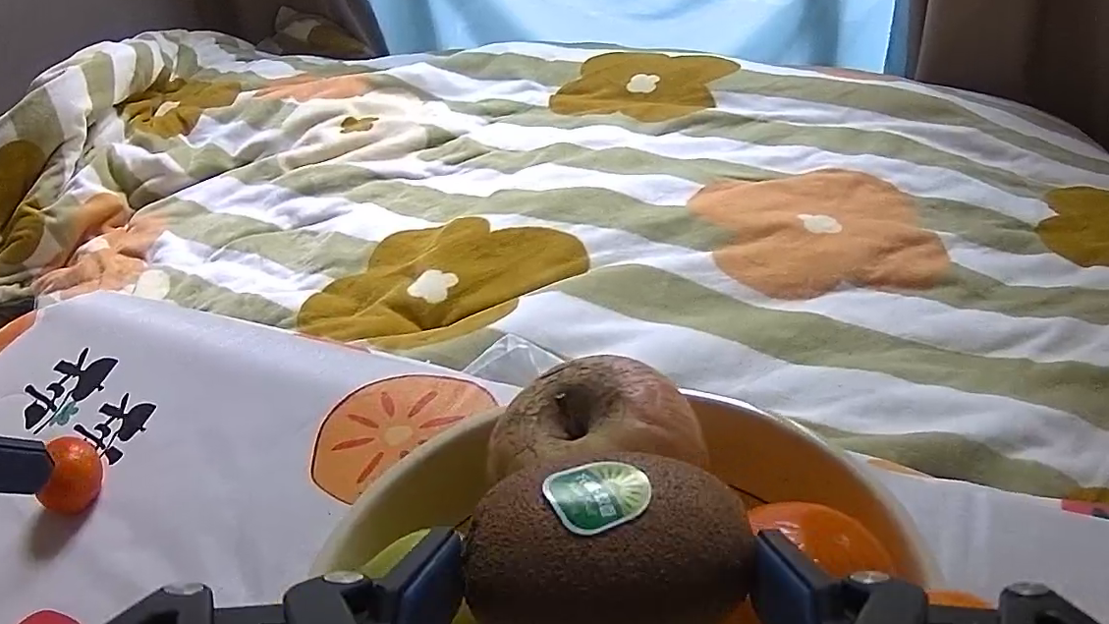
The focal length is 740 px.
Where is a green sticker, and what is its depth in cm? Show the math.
Location: (594, 499)
Edge pixels: (553, 509), (650, 483)
Span in the image = sqrt((650 - 553)^2 + (509 - 483)^2) = 100 px
Actual span: about 1.8 cm
Distance from the camera = focal length * actual span / span in the image = 740 * 1.8 / 100 = 13.3 cm
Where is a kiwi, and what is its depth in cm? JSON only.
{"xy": [628, 592], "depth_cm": 12.0}
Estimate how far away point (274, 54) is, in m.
1.505
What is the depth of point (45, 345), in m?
0.392
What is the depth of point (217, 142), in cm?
106.0
